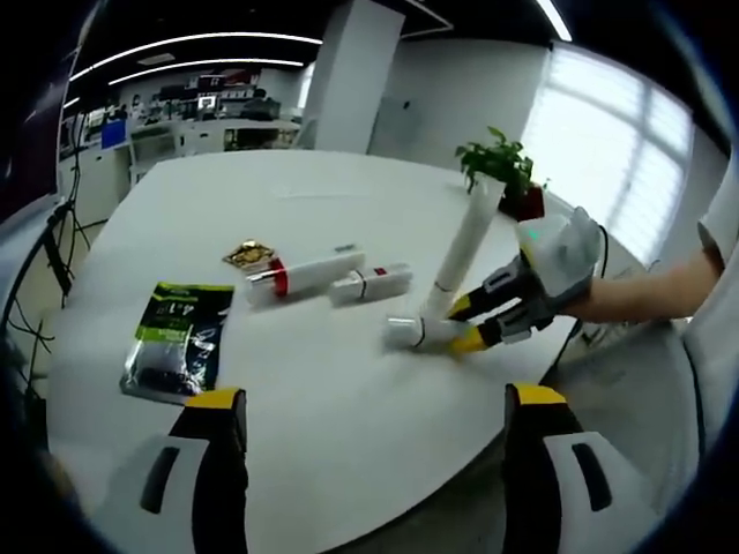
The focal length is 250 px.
Would the bottle @ (365,285) lead if the bottle @ (365,285) and the green packet @ (173,357) got reeled in toward the camera together?
no
Would the potted plant lead if the gold packet @ (252,254) and the potted plant got reeled in toward the camera together?
no
Seen from the camera, which direction should I sweep my arm to get from the gold packet @ (252,254) over to the tall white tube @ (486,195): right or left?
right
If the gripper always grabs whichever remaining object is closest to the camera, would it grab the potted plant earlier than the green packet @ (173,357)?
no
Putting the green packet @ (173,357) and the potted plant in a lunchbox without changing their sideways order in the image, on which side does the potted plant end up: right or left?
right
Moving a pointer leftward across the image, is the potted plant reached after the bottle @ (365,285)?
no
